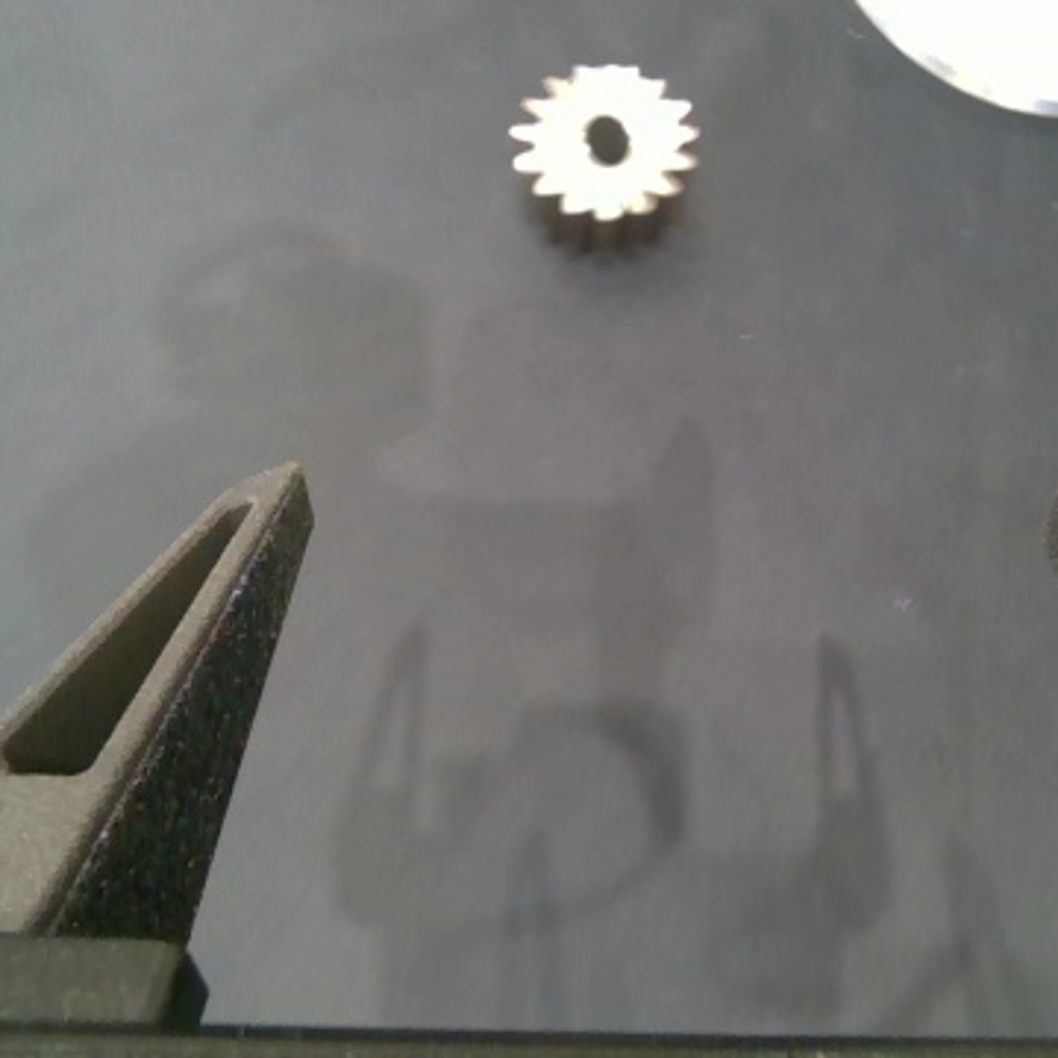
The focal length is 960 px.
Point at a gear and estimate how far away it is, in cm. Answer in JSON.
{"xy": [609, 133], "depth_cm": 24.2}
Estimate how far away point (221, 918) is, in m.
0.23
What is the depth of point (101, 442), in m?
0.24
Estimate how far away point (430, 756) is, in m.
0.23
